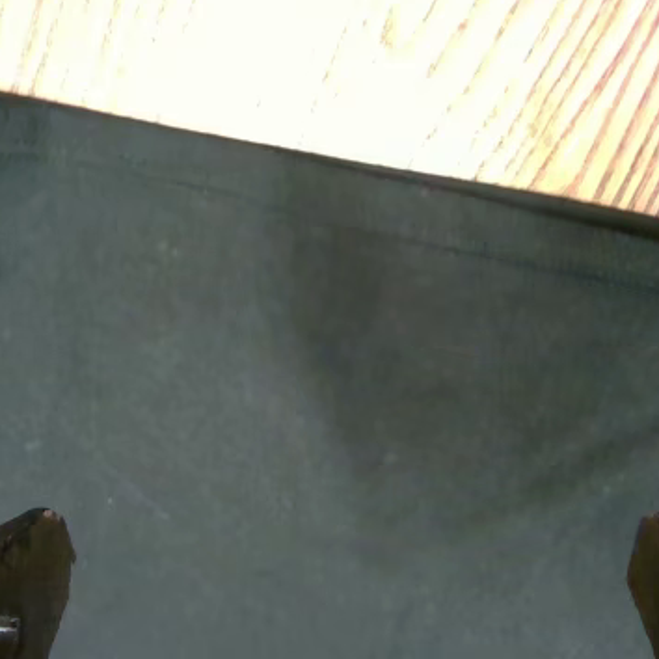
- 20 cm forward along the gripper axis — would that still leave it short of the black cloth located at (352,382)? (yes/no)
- no
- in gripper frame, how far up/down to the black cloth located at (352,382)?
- 3.3 cm down
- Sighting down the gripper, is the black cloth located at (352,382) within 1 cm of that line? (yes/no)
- no
